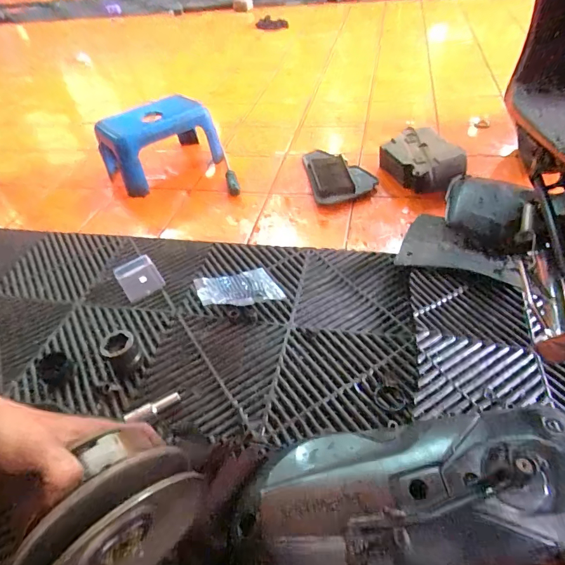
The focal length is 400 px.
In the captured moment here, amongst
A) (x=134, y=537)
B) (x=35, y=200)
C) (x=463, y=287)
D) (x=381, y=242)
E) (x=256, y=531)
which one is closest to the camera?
(x=134, y=537)

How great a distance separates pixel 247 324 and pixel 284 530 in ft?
1.111

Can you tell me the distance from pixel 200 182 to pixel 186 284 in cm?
44.1

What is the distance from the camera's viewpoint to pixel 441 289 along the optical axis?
2.192 feet

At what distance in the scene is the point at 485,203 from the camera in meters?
0.766

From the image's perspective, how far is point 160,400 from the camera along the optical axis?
56.1cm

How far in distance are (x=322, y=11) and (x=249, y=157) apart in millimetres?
1875

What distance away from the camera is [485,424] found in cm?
43.9

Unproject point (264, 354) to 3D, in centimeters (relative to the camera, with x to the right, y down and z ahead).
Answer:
(-2.8, 11.2, 62.1)

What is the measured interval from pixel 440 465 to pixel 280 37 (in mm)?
2420

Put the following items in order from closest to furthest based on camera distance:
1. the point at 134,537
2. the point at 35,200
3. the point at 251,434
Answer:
the point at 134,537 → the point at 251,434 → the point at 35,200

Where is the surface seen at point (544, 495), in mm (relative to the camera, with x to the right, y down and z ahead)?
(249, 202, 381)

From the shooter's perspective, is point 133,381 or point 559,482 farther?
point 133,381

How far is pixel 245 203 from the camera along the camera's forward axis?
951mm

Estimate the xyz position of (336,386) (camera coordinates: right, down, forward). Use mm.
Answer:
(77, 149, 573)

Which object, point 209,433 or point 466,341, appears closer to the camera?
point 209,433

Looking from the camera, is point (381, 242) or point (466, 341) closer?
point (466, 341)

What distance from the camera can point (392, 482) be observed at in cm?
39.3

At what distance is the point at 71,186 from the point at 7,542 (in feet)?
2.913

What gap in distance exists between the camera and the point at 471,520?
1.193ft

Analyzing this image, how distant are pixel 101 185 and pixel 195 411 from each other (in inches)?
29.92

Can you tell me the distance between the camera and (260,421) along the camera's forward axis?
0.541m

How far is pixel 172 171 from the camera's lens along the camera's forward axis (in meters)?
1.156
